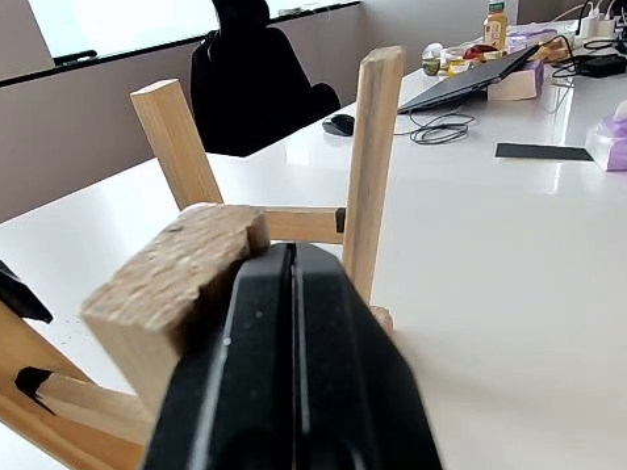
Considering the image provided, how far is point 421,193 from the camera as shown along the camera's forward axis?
0.563 metres

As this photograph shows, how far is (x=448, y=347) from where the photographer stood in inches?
12.84

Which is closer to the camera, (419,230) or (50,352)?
(50,352)

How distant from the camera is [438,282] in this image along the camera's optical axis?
15.57 inches

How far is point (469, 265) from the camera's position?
0.410m

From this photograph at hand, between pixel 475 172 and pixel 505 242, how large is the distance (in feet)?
0.617

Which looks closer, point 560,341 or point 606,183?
point 560,341

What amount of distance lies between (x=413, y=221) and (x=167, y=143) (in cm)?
36.6

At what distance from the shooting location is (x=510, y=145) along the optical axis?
0.655 meters

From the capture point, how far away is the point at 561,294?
0.355 metres

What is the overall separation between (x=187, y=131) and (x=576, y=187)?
0.503 meters

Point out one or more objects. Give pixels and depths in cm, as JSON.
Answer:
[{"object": "bottle", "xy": [496, 22], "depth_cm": 106.5}, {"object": "laptop", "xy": [464, 91], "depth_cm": 85.3}]

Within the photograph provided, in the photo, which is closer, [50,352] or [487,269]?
[50,352]

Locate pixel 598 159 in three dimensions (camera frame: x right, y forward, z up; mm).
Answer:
(389, 556, 103)

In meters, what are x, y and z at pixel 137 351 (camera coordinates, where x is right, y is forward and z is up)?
(-0.034, 0.076, -0.022)

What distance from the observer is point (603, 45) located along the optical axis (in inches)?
40.65

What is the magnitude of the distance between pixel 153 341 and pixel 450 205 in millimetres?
501

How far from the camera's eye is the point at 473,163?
0.621 m
